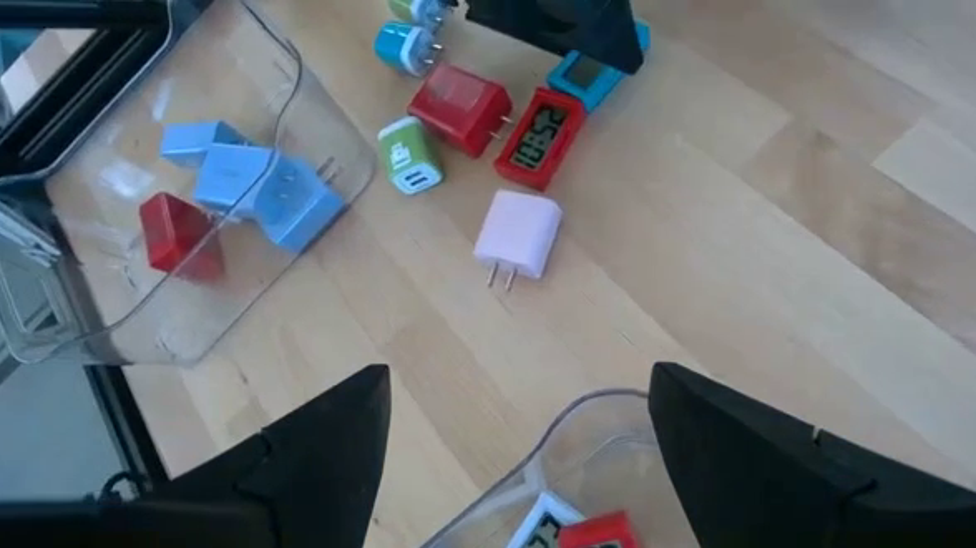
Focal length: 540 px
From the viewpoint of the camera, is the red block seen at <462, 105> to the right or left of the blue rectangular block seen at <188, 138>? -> Right.
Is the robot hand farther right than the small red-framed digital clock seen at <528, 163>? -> No.
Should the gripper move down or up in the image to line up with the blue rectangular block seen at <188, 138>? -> Up.
